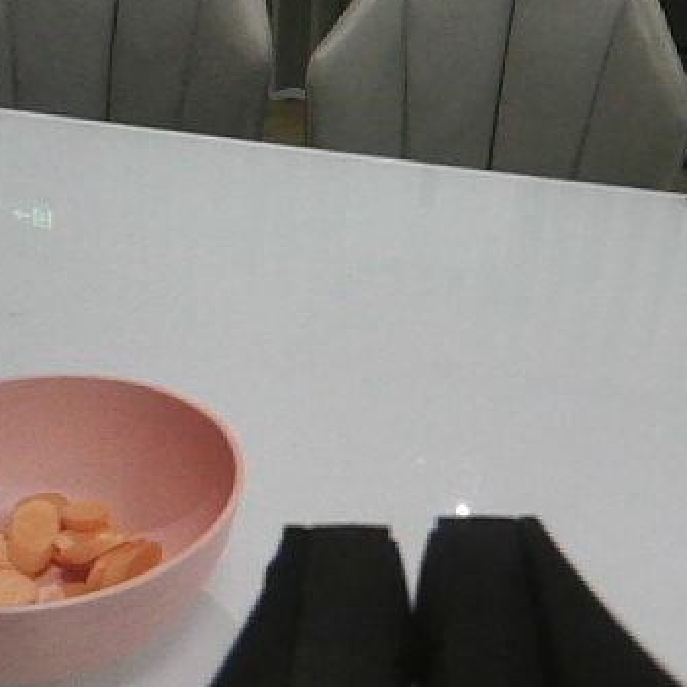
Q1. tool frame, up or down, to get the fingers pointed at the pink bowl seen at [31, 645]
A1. Move down.

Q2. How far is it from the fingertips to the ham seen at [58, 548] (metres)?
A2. Looks like 0.28 metres.

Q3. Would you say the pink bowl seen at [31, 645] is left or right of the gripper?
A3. Left.

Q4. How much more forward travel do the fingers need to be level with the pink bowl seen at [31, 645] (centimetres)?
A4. 14 centimetres forward.

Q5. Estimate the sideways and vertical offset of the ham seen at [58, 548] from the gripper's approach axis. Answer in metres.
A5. Go 0.12 metres left and 0.13 metres down.

